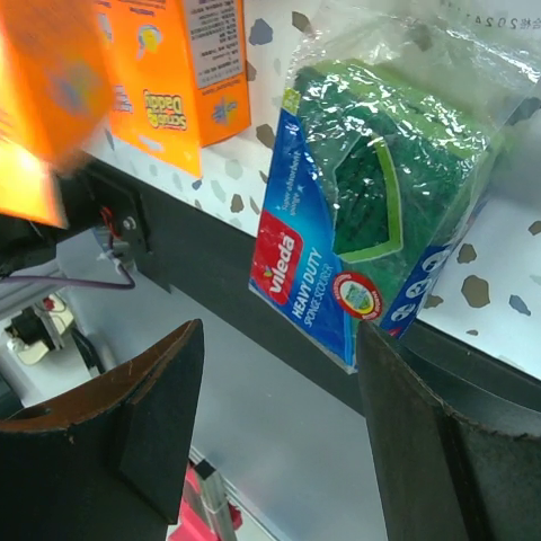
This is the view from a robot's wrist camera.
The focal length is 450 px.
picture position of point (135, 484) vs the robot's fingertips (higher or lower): Lower.
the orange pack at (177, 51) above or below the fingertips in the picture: Above.
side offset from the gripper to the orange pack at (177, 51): Left 51mm.
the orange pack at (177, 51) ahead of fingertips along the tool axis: 145mm.
